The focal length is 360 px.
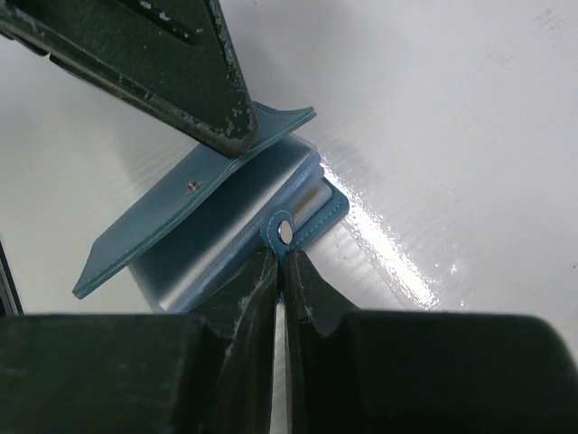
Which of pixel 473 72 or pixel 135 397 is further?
pixel 473 72

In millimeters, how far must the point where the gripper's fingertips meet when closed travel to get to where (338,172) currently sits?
55

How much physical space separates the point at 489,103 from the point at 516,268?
7.9 centimetres

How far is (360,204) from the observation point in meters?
0.167

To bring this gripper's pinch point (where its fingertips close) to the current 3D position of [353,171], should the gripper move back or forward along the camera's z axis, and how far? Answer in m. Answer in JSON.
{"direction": "forward", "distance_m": 0.023}

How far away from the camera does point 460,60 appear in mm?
176

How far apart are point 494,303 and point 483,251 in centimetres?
2.2

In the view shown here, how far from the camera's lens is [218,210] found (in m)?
0.143

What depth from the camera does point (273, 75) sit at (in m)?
0.194

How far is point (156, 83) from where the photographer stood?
0.333ft

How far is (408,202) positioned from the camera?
0.163 metres

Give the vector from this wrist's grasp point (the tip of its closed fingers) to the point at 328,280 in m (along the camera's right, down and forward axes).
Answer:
(0.021, 0.010, 0.012)

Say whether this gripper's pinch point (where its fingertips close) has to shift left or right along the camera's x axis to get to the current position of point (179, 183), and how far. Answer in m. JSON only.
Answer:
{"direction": "left", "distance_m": 0.042}

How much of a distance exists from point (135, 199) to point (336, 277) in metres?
0.115

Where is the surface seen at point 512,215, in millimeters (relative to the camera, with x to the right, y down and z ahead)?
(98, -1, 154)

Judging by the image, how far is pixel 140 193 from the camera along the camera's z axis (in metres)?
0.192

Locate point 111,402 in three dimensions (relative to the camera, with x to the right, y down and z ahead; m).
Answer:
(-0.014, 0.015, 0.028)

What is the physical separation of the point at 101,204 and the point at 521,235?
21.0 cm

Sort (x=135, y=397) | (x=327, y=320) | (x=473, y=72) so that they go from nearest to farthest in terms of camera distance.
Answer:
1. (x=135, y=397)
2. (x=327, y=320)
3. (x=473, y=72)

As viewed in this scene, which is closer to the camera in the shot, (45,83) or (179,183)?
(179,183)

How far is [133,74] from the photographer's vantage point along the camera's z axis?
9.8cm

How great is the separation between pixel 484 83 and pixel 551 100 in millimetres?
30

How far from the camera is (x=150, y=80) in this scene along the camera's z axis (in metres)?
0.100

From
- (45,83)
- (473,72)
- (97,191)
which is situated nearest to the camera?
(473,72)

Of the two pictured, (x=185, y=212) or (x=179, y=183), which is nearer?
(x=185, y=212)

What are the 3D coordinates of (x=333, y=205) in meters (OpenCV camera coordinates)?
(0.021, -0.006, 0.162)

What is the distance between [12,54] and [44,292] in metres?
0.173
